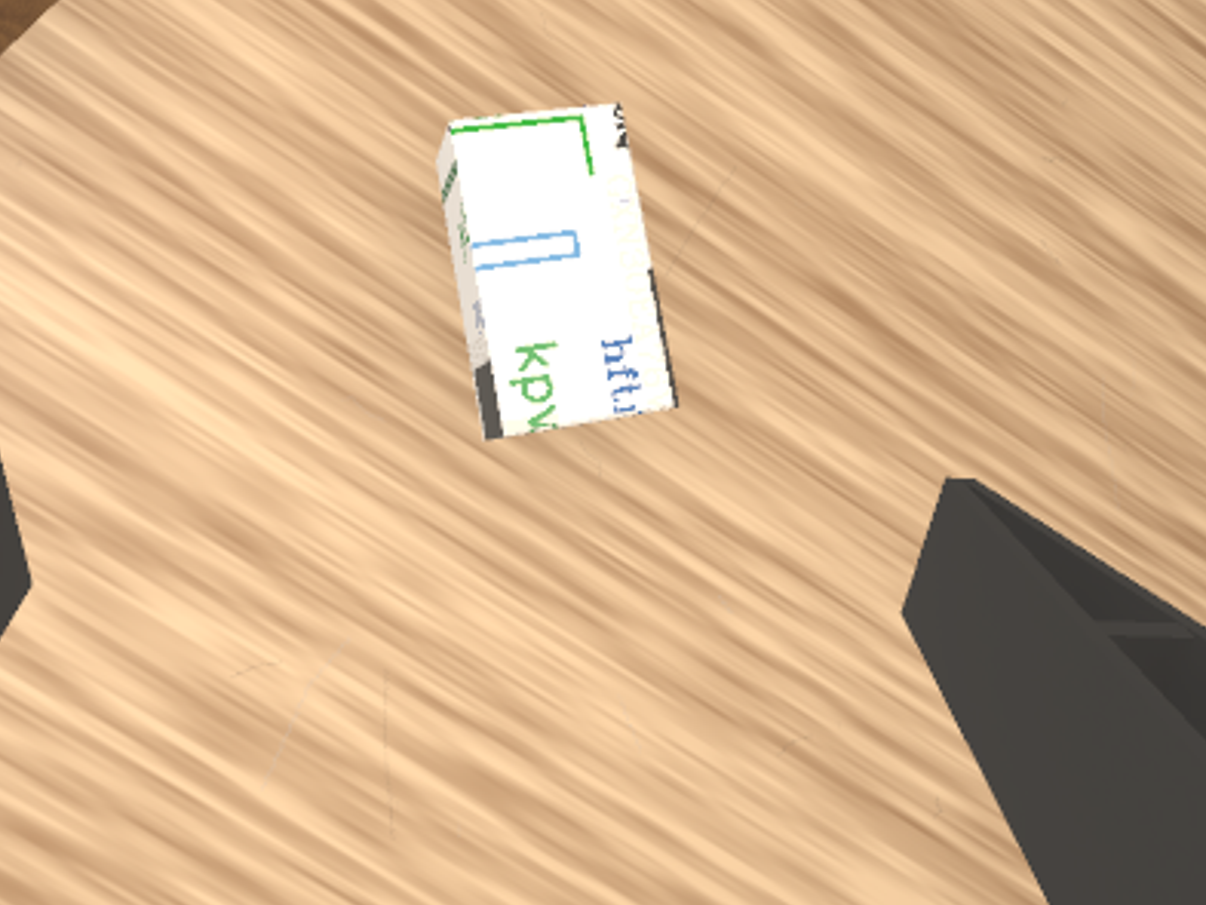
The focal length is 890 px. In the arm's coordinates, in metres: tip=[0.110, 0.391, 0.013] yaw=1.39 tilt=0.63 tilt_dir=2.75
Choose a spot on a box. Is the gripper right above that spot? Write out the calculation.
Box: at (553, 271)
Spot straight below the gripper: (401, 502)
Error right in the picture ≈ 0.024 m
Error up in the picture ≈ 0.045 m
Picture right, in the arm's axes = (cos(yaw), sin(yaw)) = (cos(1.39), sin(1.39)) = (0.180, 0.984)
Picture up, in the arm's axes = (-sin(yaw), cos(yaw)) = (-0.984, 0.180)
Move = error right × picture right + error up × picture up = 0.024 × (0.180, 0.984) + 0.045 × (-0.984, 0.180) = (-0.040, 0.032) m
Target = tip + move = (0.110, 0.391) + (-0.040, 0.032) = (0.070, 0.423) m
Distance to move = √((-0.040)² + 0.032²) = 0.051 m
Lined up (within 0.02 m)? 0.051 ≥ 0.02, so no
